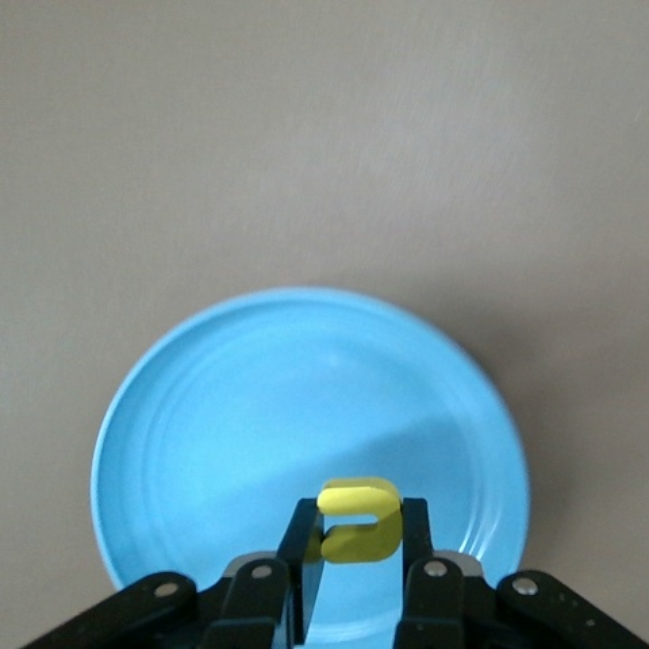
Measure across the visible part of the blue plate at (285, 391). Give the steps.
Physical size ~ 18.7 cm
Edges: (98, 442), (515, 432)
Apparent size = sqrt((515 - 98)**2 + (442 - 432)**2) = 417 px
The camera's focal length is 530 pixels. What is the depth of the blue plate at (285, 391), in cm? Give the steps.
Distance from the camera = focal length * physical size / apparent size = 530 * 18.7 / 417 = 23.8 cm
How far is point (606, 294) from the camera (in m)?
0.24
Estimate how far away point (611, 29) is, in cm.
22.6
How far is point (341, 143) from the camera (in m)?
0.24
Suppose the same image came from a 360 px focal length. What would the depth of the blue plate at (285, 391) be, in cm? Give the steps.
Distance from the camera = focal length * physical size / apparent size = 360 * 18.7 / 417 = 16.1 cm
